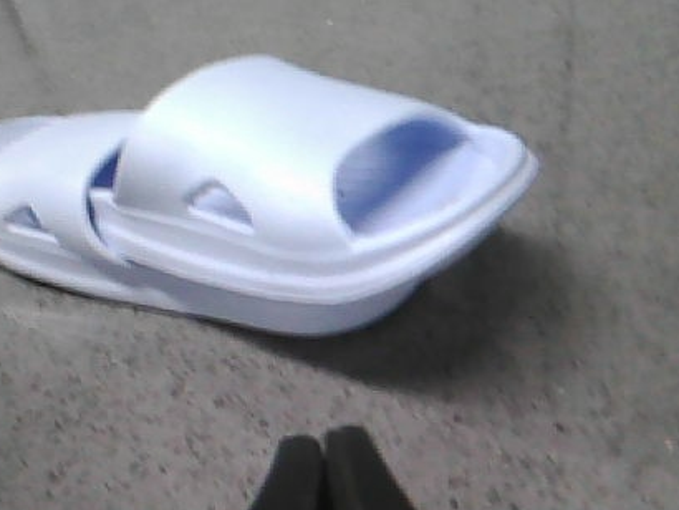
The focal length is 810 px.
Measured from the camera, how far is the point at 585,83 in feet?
1.407

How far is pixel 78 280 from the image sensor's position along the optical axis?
13.80 inches

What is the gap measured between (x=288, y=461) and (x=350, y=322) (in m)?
0.189

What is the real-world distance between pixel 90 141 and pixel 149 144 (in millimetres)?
90

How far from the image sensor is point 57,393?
12.20 inches

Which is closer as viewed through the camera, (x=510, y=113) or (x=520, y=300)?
(x=520, y=300)

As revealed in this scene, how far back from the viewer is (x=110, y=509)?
0.861ft

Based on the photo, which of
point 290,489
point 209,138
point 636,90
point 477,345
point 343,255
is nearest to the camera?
point 290,489

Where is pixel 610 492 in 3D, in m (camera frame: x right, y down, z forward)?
(0.079, 0.069, 0.237)

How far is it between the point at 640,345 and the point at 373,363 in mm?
92

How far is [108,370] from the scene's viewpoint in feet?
1.034

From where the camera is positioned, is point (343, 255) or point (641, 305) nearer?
point (343, 255)

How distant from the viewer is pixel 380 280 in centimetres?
22.1

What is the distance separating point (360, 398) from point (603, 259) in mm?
113

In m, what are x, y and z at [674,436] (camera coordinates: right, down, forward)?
(0.102, 0.055, 0.249)

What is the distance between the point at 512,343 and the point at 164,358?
0.436ft

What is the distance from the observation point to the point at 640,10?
48.8 cm

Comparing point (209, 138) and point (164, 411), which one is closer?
point (209, 138)

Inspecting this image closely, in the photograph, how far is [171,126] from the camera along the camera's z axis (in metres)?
0.266

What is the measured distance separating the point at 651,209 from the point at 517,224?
0.054 m

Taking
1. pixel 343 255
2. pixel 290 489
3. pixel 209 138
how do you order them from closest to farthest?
pixel 290 489
pixel 343 255
pixel 209 138

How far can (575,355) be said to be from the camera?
28.0 centimetres

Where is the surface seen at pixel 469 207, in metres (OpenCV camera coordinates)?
(0.035, -0.013, 0.218)
